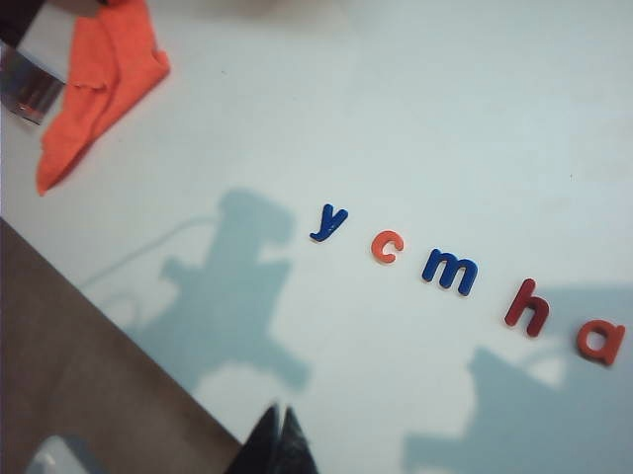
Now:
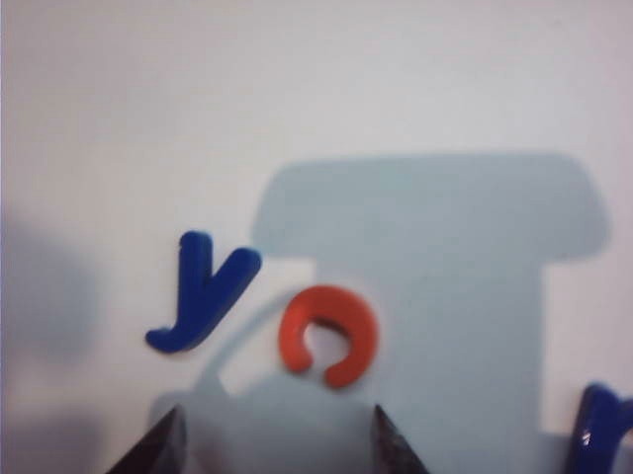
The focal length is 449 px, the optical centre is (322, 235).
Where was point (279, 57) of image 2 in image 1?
[379, 168]
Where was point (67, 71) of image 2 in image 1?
[318, 167]
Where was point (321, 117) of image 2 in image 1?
[387, 185]
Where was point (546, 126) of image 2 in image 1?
[443, 193]
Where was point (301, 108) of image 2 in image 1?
[382, 183]
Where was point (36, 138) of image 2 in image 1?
[305, 185]
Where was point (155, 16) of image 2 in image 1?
[346, 154]
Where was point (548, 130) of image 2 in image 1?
[443, 194]
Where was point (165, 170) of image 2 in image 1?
[342, 197]
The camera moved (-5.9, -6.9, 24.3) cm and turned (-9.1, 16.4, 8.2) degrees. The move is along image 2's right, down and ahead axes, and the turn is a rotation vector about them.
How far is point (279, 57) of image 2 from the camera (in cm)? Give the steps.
Same point in image 1: (379, 168)
Lens distortion: small
With the camera's turn undone = (379, 168) rotated by (9.1, -16.4, -8.2) degrees = (233, 93)
Parallax in x = 233 − 279 = -46 px
Pixels from centre = 233 − 322 = -89 px
Depth = (focal length × move right − pixels from centre × move ahead) / parallax = (449 × (-5.9) − (-89) × 24.3) / (-46) = (-2649.1 − (-2162.7)) / (-46) = -486.4 / (-46) = 10.6 cm
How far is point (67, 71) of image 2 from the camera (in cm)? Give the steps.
Same point in image 1: (318, 167)
Lens distortion: small
With the camera's turn undone = (318, 167) rotated by (9.1, -16.4, -8.2) degrees = (167, 97)
Parallax in x = 167 − 67 = 100 px
Pixels from centre = 167 − 322 = -155 px
Depth = (focal length × move right − pixels from centre × move ahead) / parallax = (449 × (-5.9) − (-155) × 24.3) / 100 = (-2649.1 − (-3766.5)) / 100 = 1117.4 / 100 = 11.2 cm
